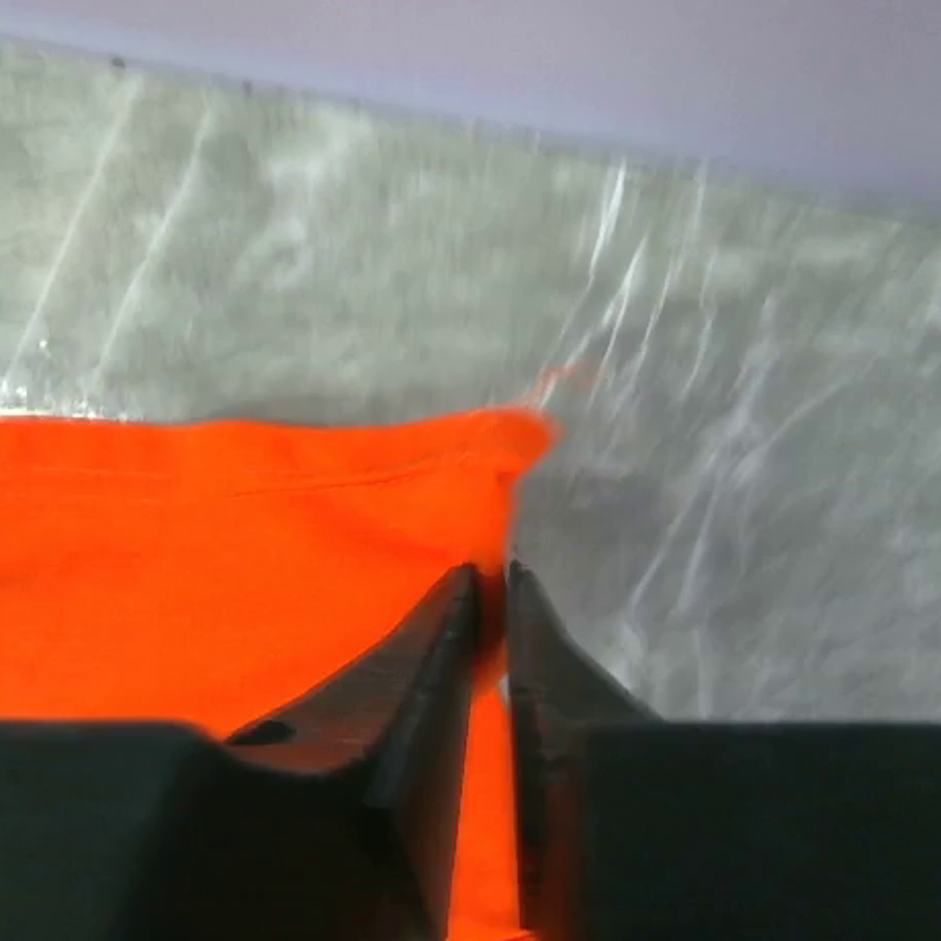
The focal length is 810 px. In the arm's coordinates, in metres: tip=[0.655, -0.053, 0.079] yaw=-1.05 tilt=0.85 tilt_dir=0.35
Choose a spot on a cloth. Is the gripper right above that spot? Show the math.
Cloth: at (48, 567)
Going straight down, the gripper lands at: (462, 556)
Error right in the image ≈ -0.096 m
Error up in the image ≈ -0.002 m
Image right, in the arm's axes = (cos(yaw), sin(yaw)) = (cos(-1.05), sin(-1.05)) = (0.498, -0.867)
Image up, in the arm's axes = (-sin(yaw), cos(yaw)) = (0.867, 0.498)
Move = error right × image right + error up × image up = -0.096 × (0.498, -0.867) + (-0.002) × (0.867, 0.498) = (-0.050, 0.082) m
New position = tip + move = (0.655, -0.053) + (-0.050, 0.082) = (0.605, 0.029) m
Distance to move = √((-0.050)² + 0.082²) = 0.096 m
Lined up (within 0.02 m)? 0.096 ≥ 0.02, so no
